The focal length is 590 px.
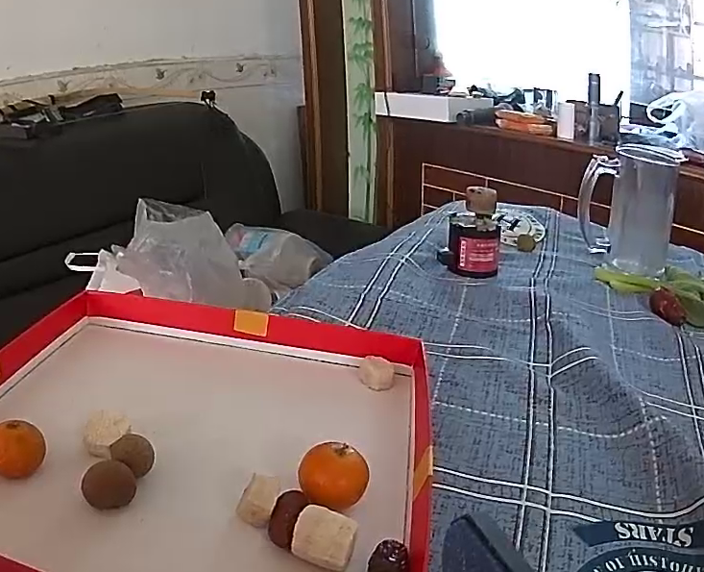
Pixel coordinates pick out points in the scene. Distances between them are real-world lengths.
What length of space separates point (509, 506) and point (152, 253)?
2.325 feet

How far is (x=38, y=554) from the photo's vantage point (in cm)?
21.6

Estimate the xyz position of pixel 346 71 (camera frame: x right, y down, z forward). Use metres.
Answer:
(0.010, -0.635, 1.693)

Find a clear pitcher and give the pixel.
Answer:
[641, 217]

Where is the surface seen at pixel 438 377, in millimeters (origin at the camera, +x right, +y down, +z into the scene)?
(65, 65, 431)

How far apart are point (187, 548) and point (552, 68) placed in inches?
58.58

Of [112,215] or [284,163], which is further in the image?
[284,163]

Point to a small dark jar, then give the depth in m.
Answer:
(474, 246), 0.622 m

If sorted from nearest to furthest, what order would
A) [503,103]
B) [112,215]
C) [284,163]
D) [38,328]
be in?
[38,328] → [112,215] → [503,103] → [284,163]

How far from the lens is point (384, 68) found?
1.50 metres

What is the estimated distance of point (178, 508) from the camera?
10.42 inches

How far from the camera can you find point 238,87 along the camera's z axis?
5.666ft

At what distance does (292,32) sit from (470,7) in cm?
63.3

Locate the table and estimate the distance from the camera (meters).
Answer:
(679,448), 0.324 meters

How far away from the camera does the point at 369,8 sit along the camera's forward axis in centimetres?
151.7

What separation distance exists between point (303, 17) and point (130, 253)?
1.03 meters

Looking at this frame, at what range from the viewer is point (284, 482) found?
0.30m

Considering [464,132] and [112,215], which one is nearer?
[112,215]

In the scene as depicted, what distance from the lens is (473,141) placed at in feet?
4.41

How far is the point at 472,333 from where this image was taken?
0.50 meters
